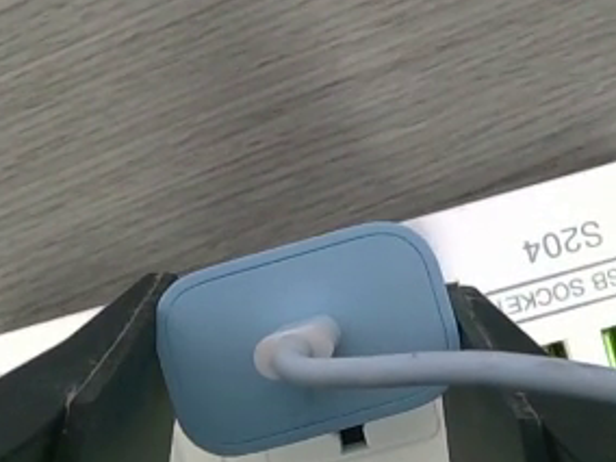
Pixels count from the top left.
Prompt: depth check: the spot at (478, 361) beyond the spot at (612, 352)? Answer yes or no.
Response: no

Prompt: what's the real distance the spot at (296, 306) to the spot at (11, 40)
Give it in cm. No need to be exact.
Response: 12 cm

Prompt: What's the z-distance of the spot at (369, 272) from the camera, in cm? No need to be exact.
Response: 12 cm

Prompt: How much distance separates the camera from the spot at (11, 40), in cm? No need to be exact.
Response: 20 cm

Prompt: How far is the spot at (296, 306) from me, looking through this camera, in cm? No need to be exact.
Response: 12 cm

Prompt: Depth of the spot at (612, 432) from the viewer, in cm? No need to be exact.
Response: 8 cm

